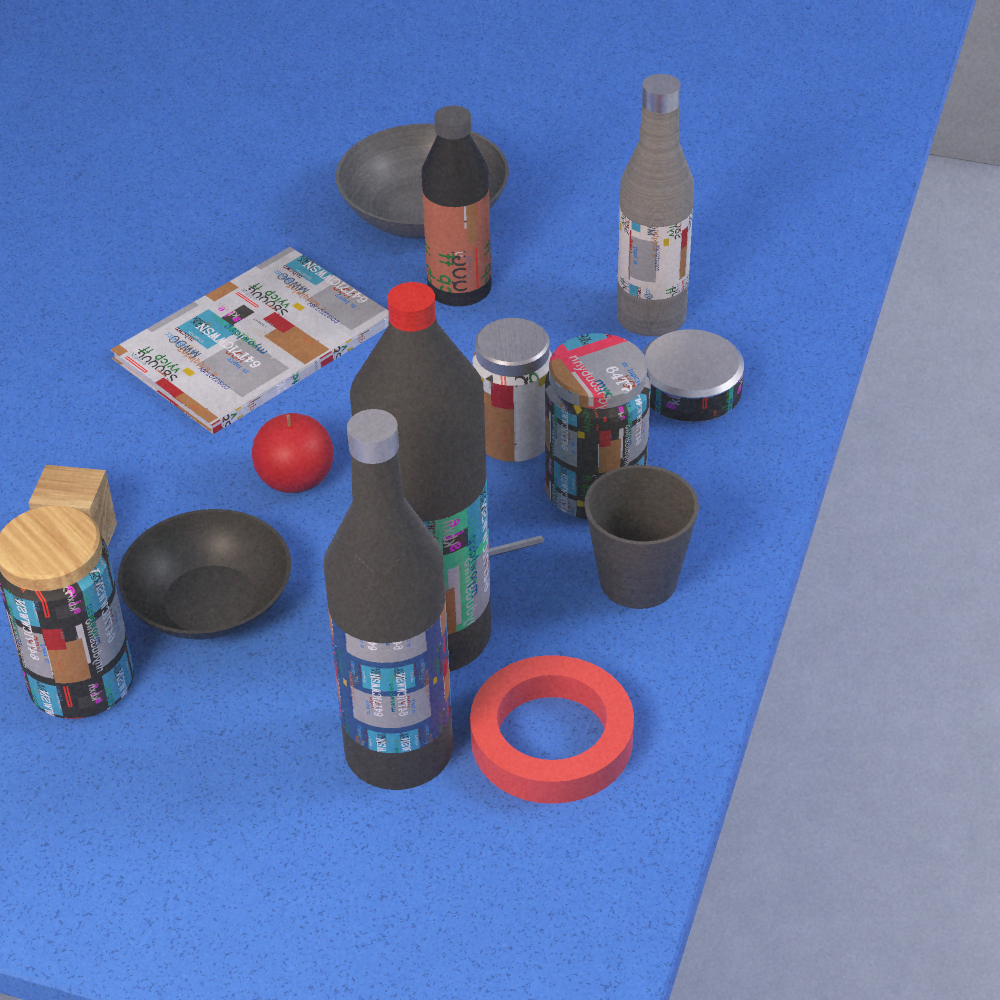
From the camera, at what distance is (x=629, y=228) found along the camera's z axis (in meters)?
1.675

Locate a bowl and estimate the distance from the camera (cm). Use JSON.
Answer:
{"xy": [204, 573], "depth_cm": 154.4}

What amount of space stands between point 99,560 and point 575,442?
36.7cm

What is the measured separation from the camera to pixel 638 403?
1512 millimetres

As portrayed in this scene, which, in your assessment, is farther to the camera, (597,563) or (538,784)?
(597,563)

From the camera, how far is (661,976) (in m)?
1.289

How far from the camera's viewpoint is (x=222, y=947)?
131.0 centimetres

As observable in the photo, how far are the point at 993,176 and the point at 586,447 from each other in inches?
68.25

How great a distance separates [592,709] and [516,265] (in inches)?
20.37

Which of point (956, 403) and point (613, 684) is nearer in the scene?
point (613, 684)

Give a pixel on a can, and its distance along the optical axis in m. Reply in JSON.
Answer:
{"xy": [693, 375], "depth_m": 1.651}

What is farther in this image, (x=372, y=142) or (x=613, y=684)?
(x=372, y=142)

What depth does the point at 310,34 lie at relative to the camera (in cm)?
210.0

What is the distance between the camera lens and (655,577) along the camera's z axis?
1486mm

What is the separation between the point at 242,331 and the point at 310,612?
327 mm

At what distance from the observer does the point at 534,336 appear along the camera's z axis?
1579 mm

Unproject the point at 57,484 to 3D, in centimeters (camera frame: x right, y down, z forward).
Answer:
(-33.3, -1.2, 153.9)

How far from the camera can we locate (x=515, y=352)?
61.64 inches

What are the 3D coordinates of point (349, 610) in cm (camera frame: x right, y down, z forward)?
(-9.4, 6.9, 128.2)
